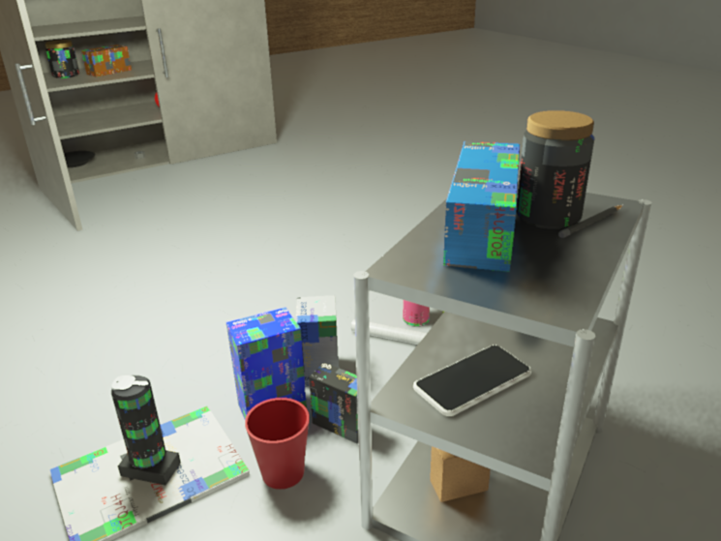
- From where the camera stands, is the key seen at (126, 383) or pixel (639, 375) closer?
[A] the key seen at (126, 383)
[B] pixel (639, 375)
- A
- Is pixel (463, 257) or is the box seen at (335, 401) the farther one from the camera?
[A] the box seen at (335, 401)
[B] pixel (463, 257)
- A
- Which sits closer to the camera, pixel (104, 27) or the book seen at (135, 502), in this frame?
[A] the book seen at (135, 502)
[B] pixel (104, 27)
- A
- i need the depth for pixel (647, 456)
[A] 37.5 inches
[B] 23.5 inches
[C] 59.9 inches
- A
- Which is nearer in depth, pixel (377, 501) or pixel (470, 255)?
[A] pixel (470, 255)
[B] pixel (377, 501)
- A
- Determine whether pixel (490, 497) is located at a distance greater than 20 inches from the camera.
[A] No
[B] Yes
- B
